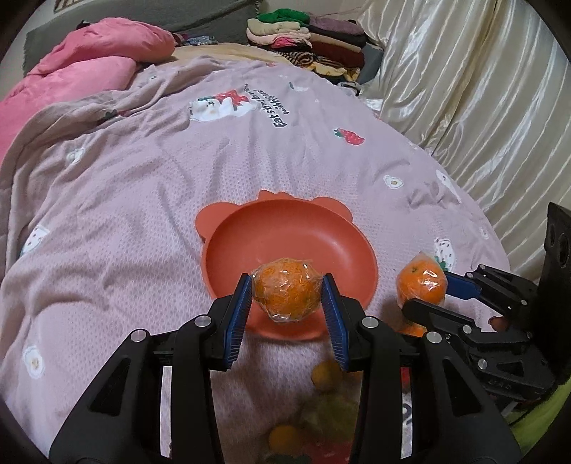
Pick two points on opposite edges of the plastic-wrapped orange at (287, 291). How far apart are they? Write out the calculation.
Actual span ≈ 3.5 cm
Opposite edges: (287, 257), (287, 323)
Span in the image = 323 − 257 = 66 px
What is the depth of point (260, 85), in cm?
50.0
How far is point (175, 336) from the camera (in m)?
0.07
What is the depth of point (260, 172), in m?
0.26
